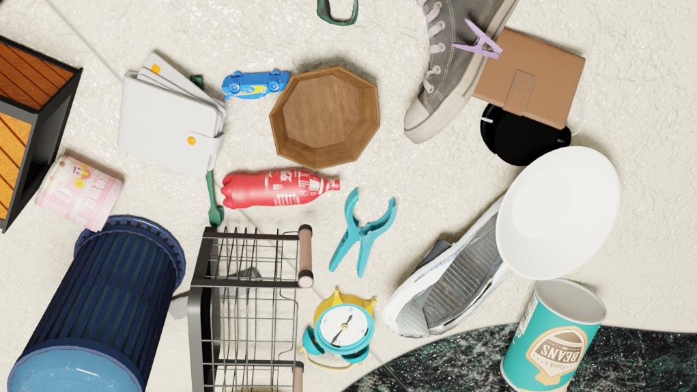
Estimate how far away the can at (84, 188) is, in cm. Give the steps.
Endpoints: (45, 176), (112, 208)
True span ≈ 8.6 cm
Apparent span = √((112 - 45)² + (208 - 176)²) = 74 px
Focal length ≈ 630 px
Distance = focal length × true span / apparent span = 630 × 8.6 / 74 = 73.2 cm
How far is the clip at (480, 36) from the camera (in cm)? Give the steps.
Endpoints: (465, 18), (498, 58)
True span ≈ 5.0 cm
Apparent span = √((498 - 465)² + (58 - 18)²) = 52 px
Distance = focal length × true span / apparent span = 630 × 5.0 / 52 = 60.6 cm
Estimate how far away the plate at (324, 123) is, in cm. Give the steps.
Endpoints: (268, 117), (380, 117)
True span ≈ 12.6 cm
Apparent span = 380 - 268 = 112 px
Distance = focal length × true span / apparent span = 630 × 12.6 / 112 = 70.9 cm
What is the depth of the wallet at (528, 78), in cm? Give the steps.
Endpoints: (487, 59), (574, 95)
True span ≈ 10.5 cm
Apparent span = √((574 - 487)² + (95 - 59)²) = 94 px
Distance = focal length × true span / apparent span = 630 × 10.5 / 94 = 70.4 cm
